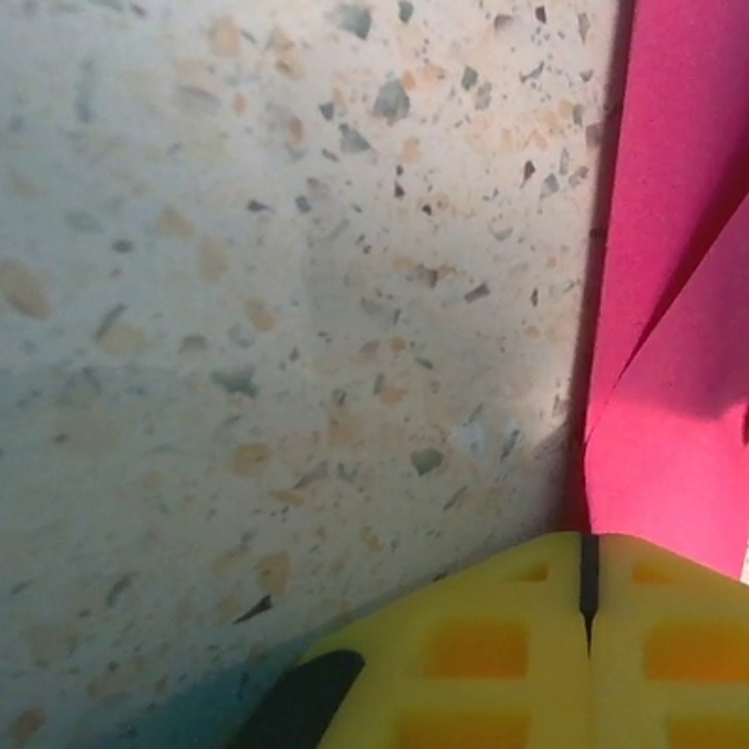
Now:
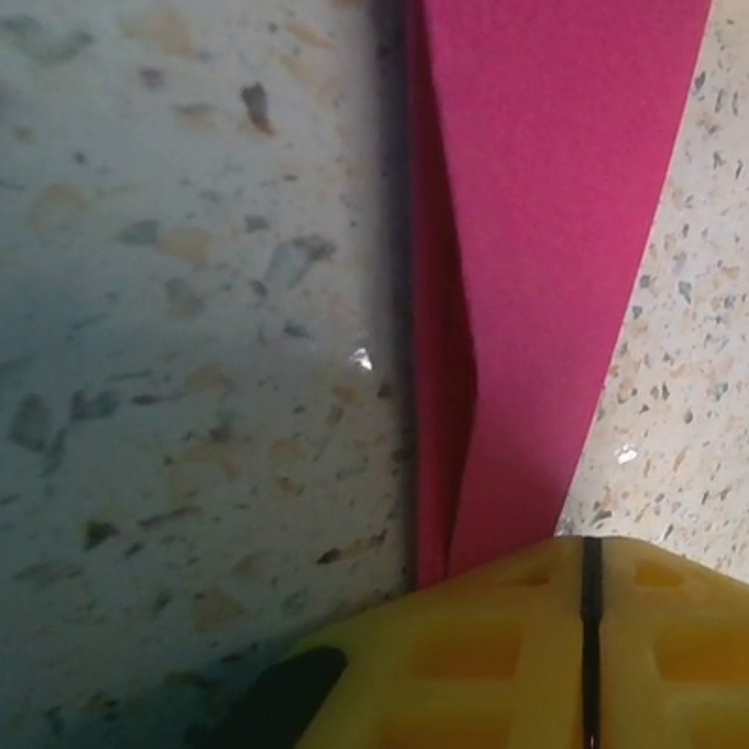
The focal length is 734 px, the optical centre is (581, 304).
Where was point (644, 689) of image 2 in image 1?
on the gripper
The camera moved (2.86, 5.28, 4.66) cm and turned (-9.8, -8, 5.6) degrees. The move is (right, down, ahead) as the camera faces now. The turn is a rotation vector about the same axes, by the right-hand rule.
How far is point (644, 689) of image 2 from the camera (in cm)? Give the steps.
Same point in image 1: it moves with the camera, so can't triangulate
Depth by eye ≈ 5.7 cm
